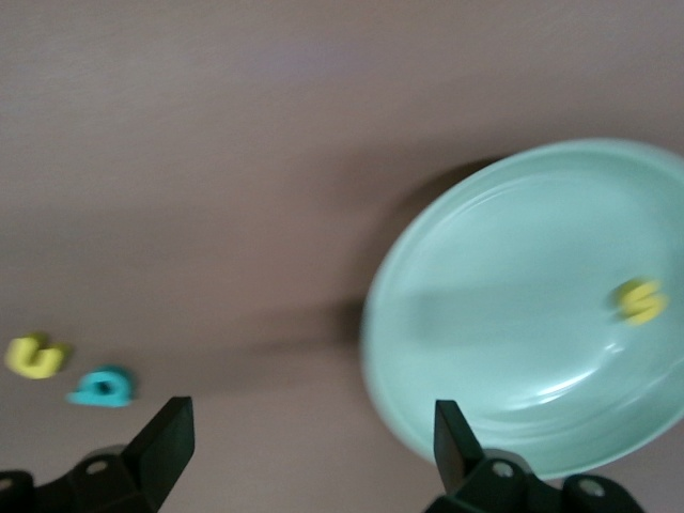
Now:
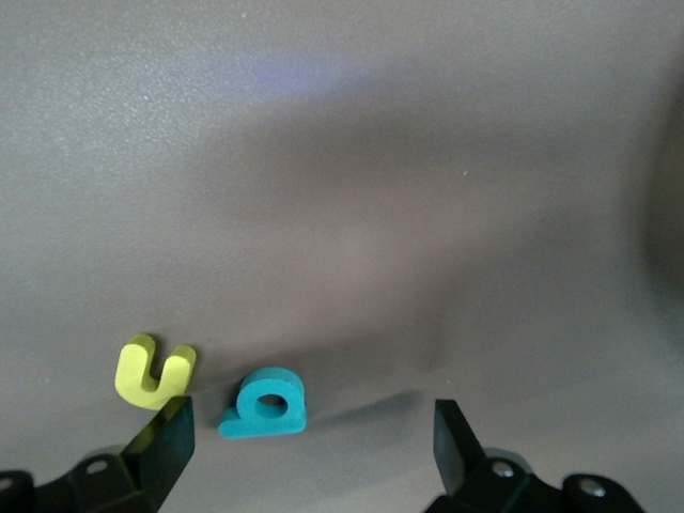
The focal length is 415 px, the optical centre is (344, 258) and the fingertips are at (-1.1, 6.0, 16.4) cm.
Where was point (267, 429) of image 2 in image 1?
[96, 401]
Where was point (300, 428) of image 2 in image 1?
[118, 404]
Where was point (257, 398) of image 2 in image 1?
[95, 382]
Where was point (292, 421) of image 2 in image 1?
[112, 399]
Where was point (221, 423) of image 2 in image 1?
[69, 393]
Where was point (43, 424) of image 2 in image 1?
out of view
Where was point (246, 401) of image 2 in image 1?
[88, 382]
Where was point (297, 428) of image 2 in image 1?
[115, 403]
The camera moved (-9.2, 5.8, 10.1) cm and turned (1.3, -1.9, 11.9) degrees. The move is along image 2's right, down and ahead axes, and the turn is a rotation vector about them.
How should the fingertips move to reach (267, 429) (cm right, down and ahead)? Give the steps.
Match in image 1: (96, 401)
Lens distortion: small
Corrected for the turn = (96, 401) rotated by (-1.3, 1.9, -11.9) degrees = (147, 455)
Parallax in x = 147 - 267 = -120 px
Pixels from centre = 147 - 344 = -197 px
Depth = (focal length · move right - pixels from centre · move ahead) / parallax = (415 · (-9.2) - (-197) · 10.1) / (-120) = (-3818 - (-1989.7)) / (-120) = -1828.3 / (-120) = 15.2 cm
Right of the camera = (x - centre x) · depth / focal length = (267 - 344) · 15.2 / 415 = -2.8 cm
Down from the camera = (y - centre y) · depth / focal length = (429 - 258) · 15.2 / 415 = 6.3 cm
Offset = (right, down, depth) - fingertips = (-2.8, 6.3, 15.2) - (-1.1, 6.0, 16.4) = (-1.7, 0.3, -1.2) cm
Would the fingertips close on that exact spot? yes
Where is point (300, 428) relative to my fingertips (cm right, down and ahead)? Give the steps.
Match in image 1: (118, 404)
Lens distortion: small
Corrected for the turn = (118, 404) rotated by (-1.3, 1.9, -11.9) degrees = (169, 454)
Parallax in x = 169 - 300 = -131 px
Pixels from centre = 169 - 344 = -175 px
Depth = (focal length · move right - pixels from centre · move ahead) / parallax = (415 · (-9.2) - (-175) · 10.1) / (-131) = (-3818 - (-1767.5)) / (-131) = -2050.5 / (-131) = 15.7 cm
Right of the camera = (x - centre x) · depth / focal length = (300 - 344) · 15.7 / 415 = -1.7 cm
Down from the camera = (y - centre y) · depth / focal length = (428 - 258) · 15.7 / 415 = 6.4 cm
Offset = (right, down, depth) - fingertips = (-1.7, 6.4, 15.7) - (-1.1, 6.0, 16.4) = (-0.6, 0.4, -0.7) cm
Would the fingertips close on that exact spot? yes
